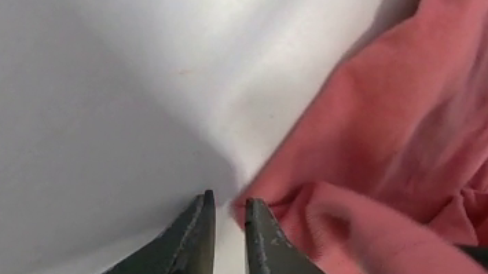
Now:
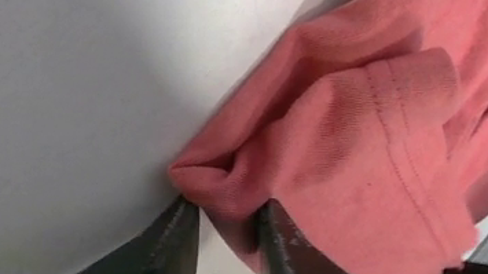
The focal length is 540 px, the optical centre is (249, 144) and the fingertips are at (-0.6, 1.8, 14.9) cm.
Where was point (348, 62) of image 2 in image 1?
[397, 87]
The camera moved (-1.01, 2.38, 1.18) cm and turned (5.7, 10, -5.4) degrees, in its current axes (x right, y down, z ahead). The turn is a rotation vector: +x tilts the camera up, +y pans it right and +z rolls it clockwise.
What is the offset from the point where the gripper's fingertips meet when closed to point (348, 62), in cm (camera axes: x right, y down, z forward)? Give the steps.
Same point in image 1: (397, 87)
Lens distortion: small
With the camera's turn undone = (397, 87) rotated by (-5.7, -10, 5.4) degrees = (301, 151)
Parallax in y = 151 − 62 = 89 px
Pixels from centre = 151 − 144 = 7 px
Depth = (focal length × move down − pixels from centre × move ahead) ÷ parallax = (540 × 2.38 − 7 × 1.18) ÷ 89 = (1285.2 − 8.26) ÷ 89 = 1276.94 ÷ 89 = 14.3 cm
Right of the camera = (x − centre x) × depth ÷ focal length = (348 − 249) × 14.3 ÷ 540 = 2.6 cm
Down from the camera = (y − centre y) × depth ÷ focal length = (62 − 144) × 14.3 ÷ 540 = -2.2 cm
Offset = (right, down, depth) − fingertips = (2.6, -2.2, 14.3) − (-0.6, 1.8, 14.9) = (3.2, -4.0, -0.6) cm
Between the fingers? no
